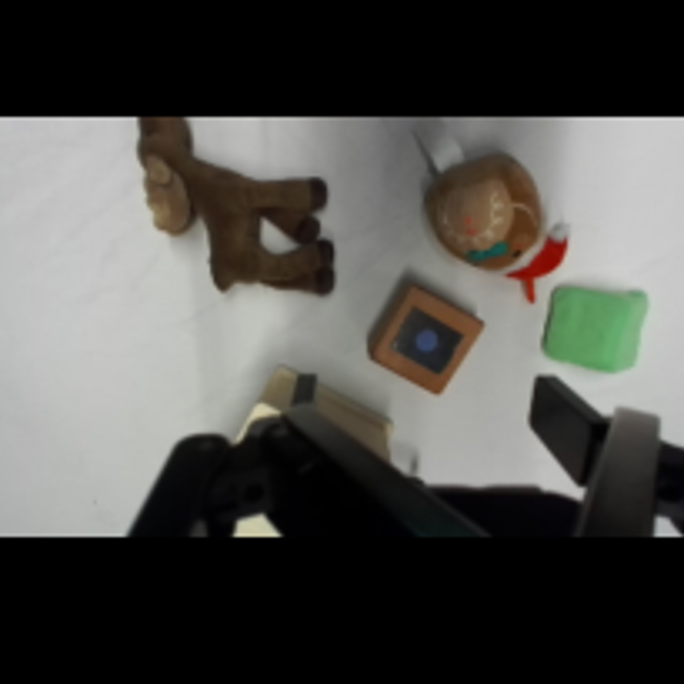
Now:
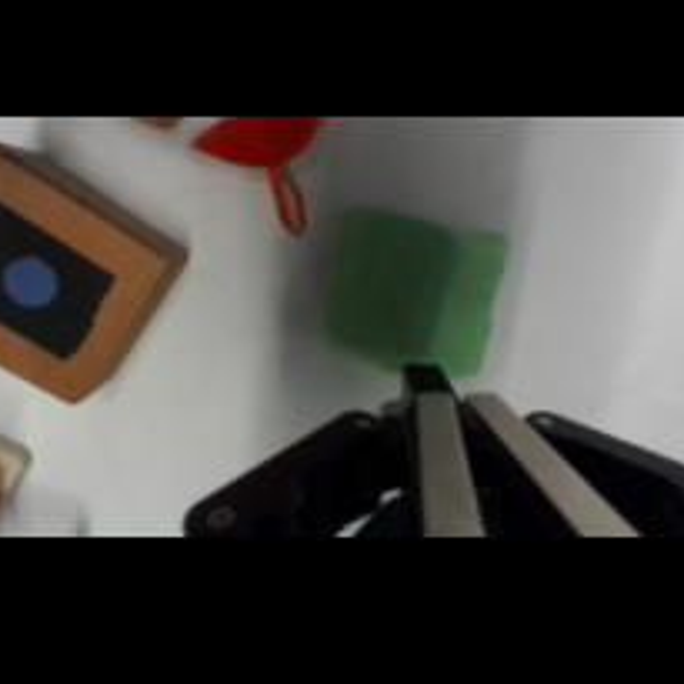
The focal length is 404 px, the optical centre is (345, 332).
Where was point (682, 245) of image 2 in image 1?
out of view
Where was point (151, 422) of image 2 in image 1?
[453, 403]
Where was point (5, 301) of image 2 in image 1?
[414, 350]
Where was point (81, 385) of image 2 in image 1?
[444, 385]
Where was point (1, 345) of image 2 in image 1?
[410, 369]
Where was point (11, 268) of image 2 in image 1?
[419, 335]
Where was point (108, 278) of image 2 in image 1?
[460, 335]
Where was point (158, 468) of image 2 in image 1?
[455, 428]
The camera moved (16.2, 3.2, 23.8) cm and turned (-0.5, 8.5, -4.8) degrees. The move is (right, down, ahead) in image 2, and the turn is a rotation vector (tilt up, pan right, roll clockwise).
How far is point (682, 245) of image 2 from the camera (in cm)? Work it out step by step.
In image 1: out of view, so can't triangulate
Depth ≈ 24.7 cm
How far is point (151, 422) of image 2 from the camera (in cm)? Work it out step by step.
In image 1: (453, 403)
Lens distortion: small
Without the rotation = (453, 403) rotated by (0.5, -8.5, 4.8) degrees = (385, 404)
Disparity in x = 385 - 151 = 234 px
Pixels from centre = 385 - 345 = 40 px
Depth = (focal length * move right - pixels from centre * move ahead) / disparity = (404 * 16.2 - 40 * 23.8) / 234 = (6544.8 - 952) / 234 = 5592.8 / 234 = 23.9 cm
